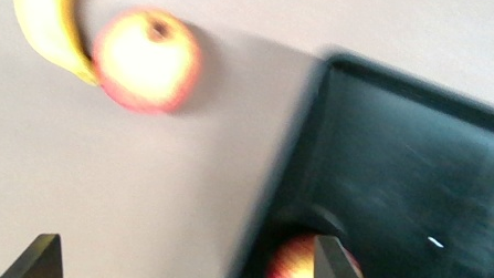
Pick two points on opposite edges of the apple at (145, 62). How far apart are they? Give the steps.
Real span: about 7.5 cm
Endpoints: (111, 97), (184, 24)
Span in pixels = sqrt((184 - 111)^2 + (97 - 24)^2) = 103 px
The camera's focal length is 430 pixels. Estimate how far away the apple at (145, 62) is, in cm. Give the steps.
Depth = focal length * real span / span in pixels = 430 * 7.5 / 103 = 31.3 cm
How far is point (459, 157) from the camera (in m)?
0.342
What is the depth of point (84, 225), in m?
0.402
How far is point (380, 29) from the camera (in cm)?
33.8
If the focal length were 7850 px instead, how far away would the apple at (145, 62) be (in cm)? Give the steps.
Depth = focal length * real span / span in pixels = 7850 * 7.5 / 103 = 571.6 cm
